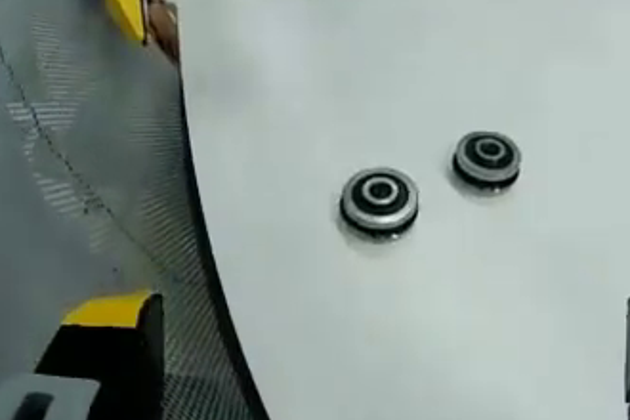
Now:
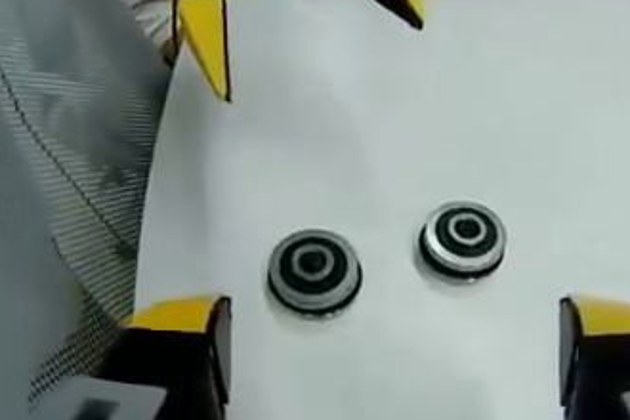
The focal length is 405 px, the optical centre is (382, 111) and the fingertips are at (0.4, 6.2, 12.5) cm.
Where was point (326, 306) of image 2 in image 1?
[398, 225]
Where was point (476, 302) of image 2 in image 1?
[507, 208]
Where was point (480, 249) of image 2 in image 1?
[502, 163]
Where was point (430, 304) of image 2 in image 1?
[470, 212]
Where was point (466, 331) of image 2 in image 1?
[507, 227]
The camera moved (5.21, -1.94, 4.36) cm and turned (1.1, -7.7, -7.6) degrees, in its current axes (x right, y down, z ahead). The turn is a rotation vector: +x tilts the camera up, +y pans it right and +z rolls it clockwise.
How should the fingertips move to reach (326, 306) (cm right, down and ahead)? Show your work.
In image 1: (398, 225)
Lens distortion: large, but it has little effect on this depth
Corrected for the turn = (398, 225) rotated by (-1.1, 7.7, 7.6) degrees = (437, 240)
Disparity in x = 437 - 326 = 111 px
Pixels from centre = 437 - 382 = 55 px
Depth = (focal length × move right - pixels from centre × move ahead) / disparity = (405 × 5.21 - 55 × 4.36) / 111 = (2110.05 - 239.8) / 111 = 1870.25 / 111 = 16.8 cm
Right of the camera ≈ -2.5 cm
Down from the camera ≈ 8.9 cm
From the fingertips = (right, down, depth) - fingertips = (-2.5, 8.9, 16.8) - (0.4, 6.2, 12.5) = (-2.9, 2.7, 4.3) cm
Between the fingers? no
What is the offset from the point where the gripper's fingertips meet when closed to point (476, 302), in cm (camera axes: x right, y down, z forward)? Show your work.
In image 1: (507, 208)
Lens distortion: large, but it has little effect on this depth
Corrected for the turn = (507, 208) rotated by (-1.1, 7.7, 7.6) degrees = (555, 242)
Disparity in x = 555 - 476 = 79 px
Pixels from centre = 555 - 382 = 173 px
Depth = (focal length × move right - pixels from centre × move ahead) / disparity = (405 × 5.21 - 173 × 4.36) / 79 = (2110.05 - 754.28) / 79 = 1355.77 / 79 = 17.2 cm
Right of the camera ≈ 4.4 cm
Down from the camera ≈ 9.0 cm
From the fingertips = (right, down, depth) - fingertips = (4.4, 9.0, 17.2) - (0.4, 6.2, 12.5) = (4.0, 2.8, 4.7) cm
Between the fingers? no
